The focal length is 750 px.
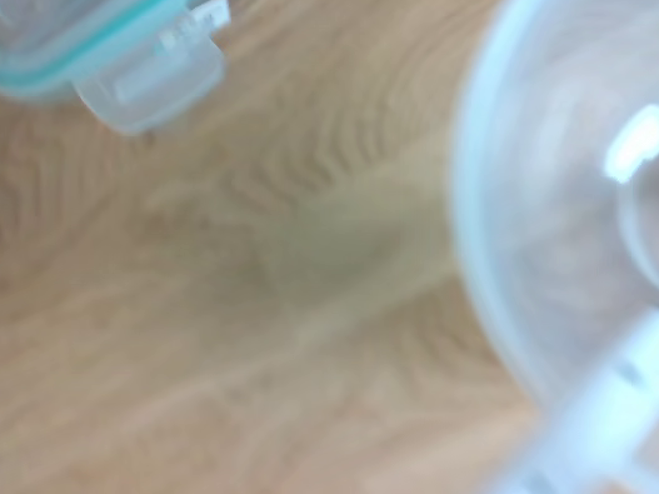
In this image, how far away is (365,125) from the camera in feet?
0.975

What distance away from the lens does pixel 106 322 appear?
326 mm

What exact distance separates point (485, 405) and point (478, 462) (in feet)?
0.068

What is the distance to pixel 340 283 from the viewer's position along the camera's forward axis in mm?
298

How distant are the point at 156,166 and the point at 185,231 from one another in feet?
0.103

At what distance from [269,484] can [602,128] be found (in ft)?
0.616

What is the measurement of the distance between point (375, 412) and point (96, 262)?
0.138 metres

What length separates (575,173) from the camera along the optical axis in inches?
10.94

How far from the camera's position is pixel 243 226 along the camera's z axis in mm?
311

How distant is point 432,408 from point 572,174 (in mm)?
101

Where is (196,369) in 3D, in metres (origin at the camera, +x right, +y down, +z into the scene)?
(-0.055, 0.051, 0.314)

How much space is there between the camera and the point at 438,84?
28.9 cm

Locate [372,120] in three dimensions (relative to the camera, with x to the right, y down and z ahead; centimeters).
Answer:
(1.7, -5.0, 29.6)

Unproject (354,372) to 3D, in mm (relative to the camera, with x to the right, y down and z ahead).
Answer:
(10, 49, 294)

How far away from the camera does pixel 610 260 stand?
0.901 feet

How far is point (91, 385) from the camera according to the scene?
32.8 cm

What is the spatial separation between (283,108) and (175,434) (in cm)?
14.4

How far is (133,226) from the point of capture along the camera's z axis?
1.064 feet
